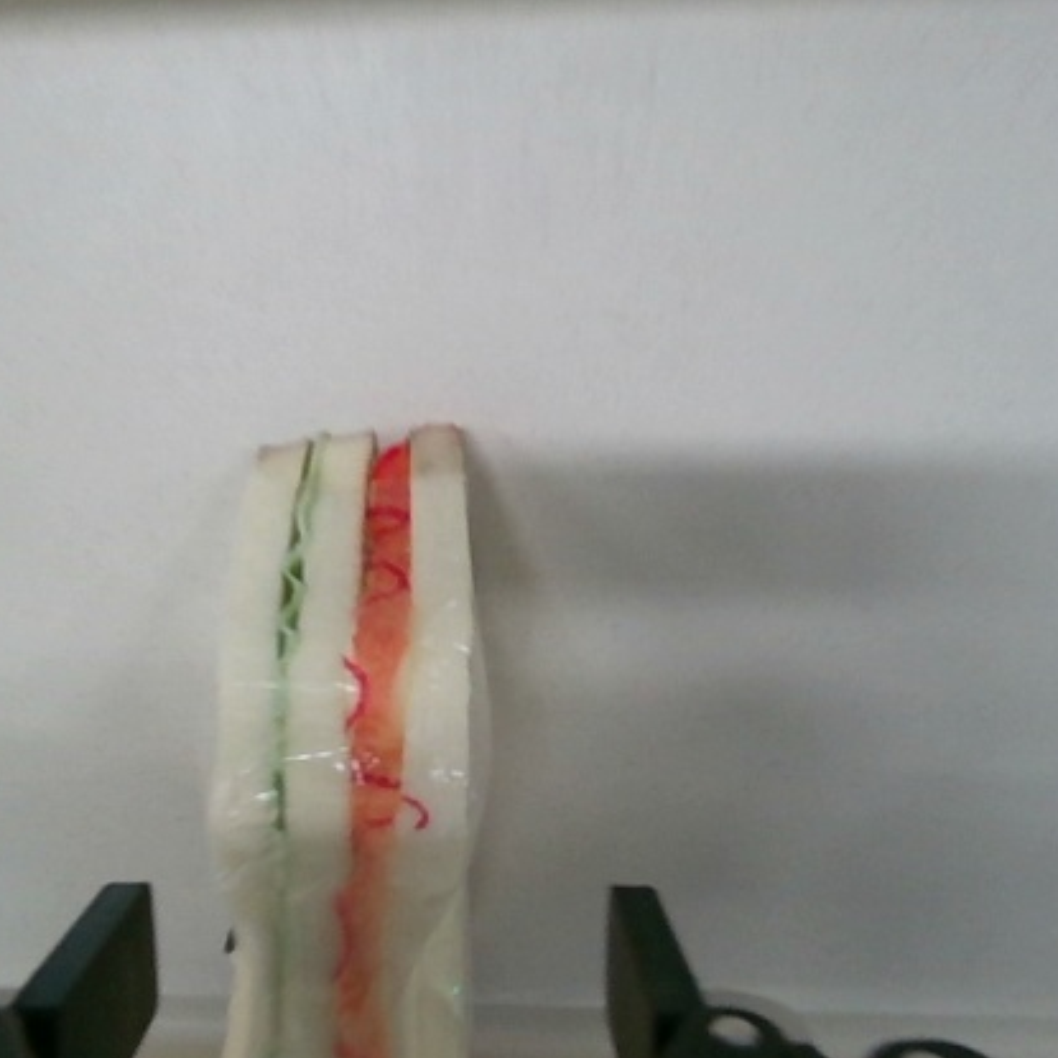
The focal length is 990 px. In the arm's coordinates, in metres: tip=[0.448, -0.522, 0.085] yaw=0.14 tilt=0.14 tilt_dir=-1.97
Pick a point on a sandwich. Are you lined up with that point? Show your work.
Sandwich: at (347, 791)
Spot straight below the gripper: (393, 888)
Offset right in the picture ≈ -0.009 m
Offset up in the picture ≈ 0.014 m
Picture right, in the arm's axes = (cos(yaw), sin(yaw)) = (cos(0.14), sin(0.14)) = (0.990, 0.140)
Picture up, in the arm's axes = (-sin(yaw), cos(yaw)) = (-0.140, 0.990)
Move = offset right × picture right + offset up × picture up = -0.009 × (0.990, 0.140) + 0.014 × (-0.140, 0.990) = (-0.011, 0.013) m
Target = tip + move = (0.448, -0.522) + (-0.011, 0.013) = (0.437, -0.509) m
Distance to move = √((-0.011)² + 0.013²) = 0.017 m
Lined up (within 0.02 m)? 0.017 < 0.02, so yes
